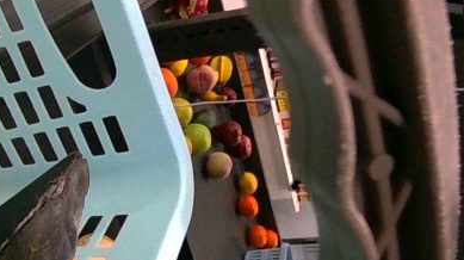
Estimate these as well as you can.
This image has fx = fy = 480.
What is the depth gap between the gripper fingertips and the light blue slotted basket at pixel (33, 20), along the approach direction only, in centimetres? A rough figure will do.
16
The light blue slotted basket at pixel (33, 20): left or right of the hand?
left
